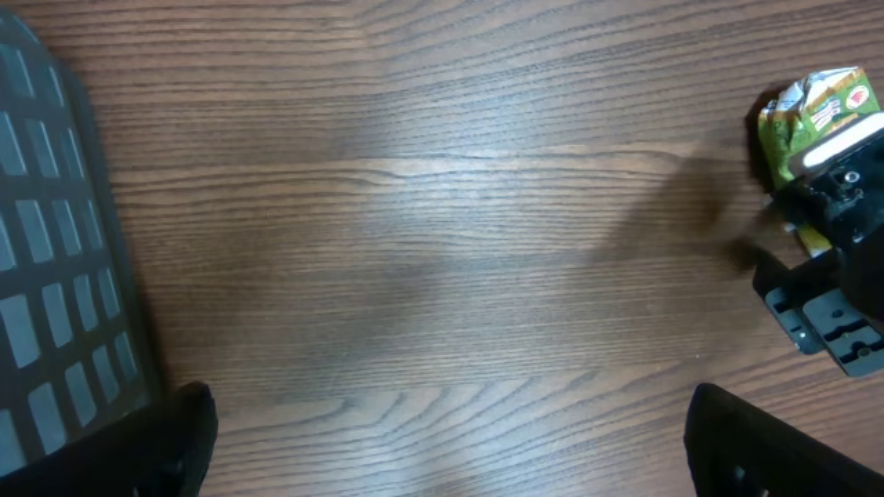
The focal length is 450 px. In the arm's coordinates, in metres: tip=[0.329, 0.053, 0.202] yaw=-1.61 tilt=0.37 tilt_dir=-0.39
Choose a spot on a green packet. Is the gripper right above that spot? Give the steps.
Green packet: at (826, 98)
Spot straight below the gripper: (402, 265)
Error right in the picture ≈ 0.268 m
Error up in the picture ≈ 0.111 m
Picture right, in the arm's axes = (cos(yaw), sin(yaw)) = (cos(-1.61), sin(-1.61)) = (-0.039, -0.999)
Picture up, in the arm's axes = (-sin(yaw), cos(yaw)) = (0.999, -0.039)
Move = error right × picture right + error up × picture up = 0.268 × (-0.039, -0.999) + 0.111 × (0.999, -0.039) = (0.100, -0.272) m
Goal = tip + move = (0.329, 0.053) + (0.100, -0.272) = (0.429, -0.219) m
Distance to move = √(0.100² + (-0.272)²) = 0.290 m
Lined up (within 0.02 m)? 0.290 ≥ 0.02, so no
